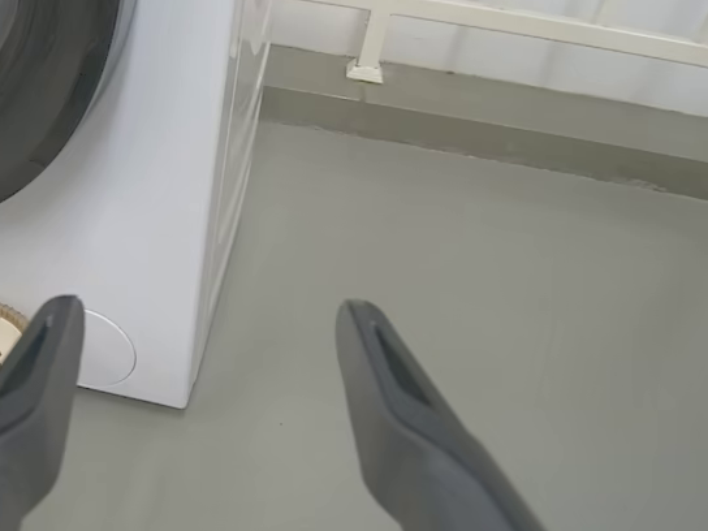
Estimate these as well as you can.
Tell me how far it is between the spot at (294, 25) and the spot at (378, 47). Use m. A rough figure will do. 0.17 metres.
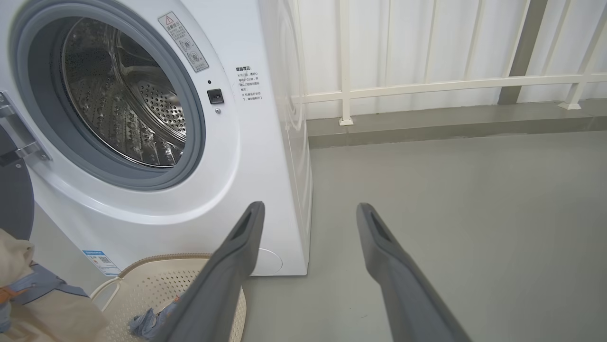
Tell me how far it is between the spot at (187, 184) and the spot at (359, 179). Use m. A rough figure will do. 0.62 metres.
